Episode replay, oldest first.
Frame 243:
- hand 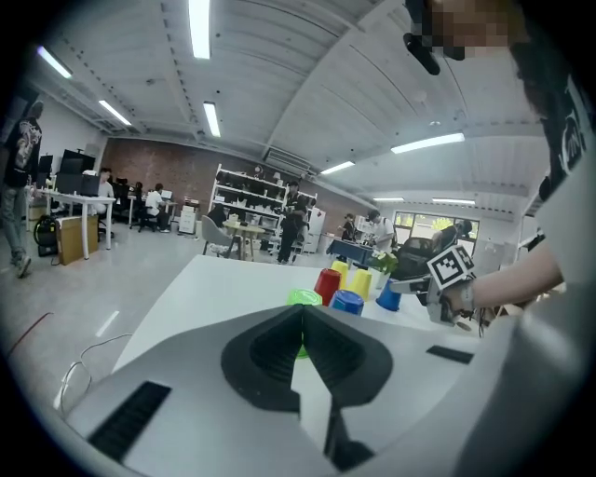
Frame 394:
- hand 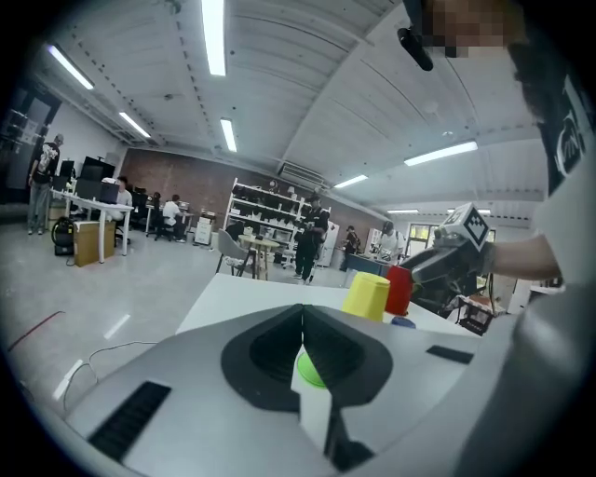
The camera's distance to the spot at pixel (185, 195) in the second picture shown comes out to 3.51 m.
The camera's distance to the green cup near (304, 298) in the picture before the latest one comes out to 0.18 m.
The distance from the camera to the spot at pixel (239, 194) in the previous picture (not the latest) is 3.63 m.
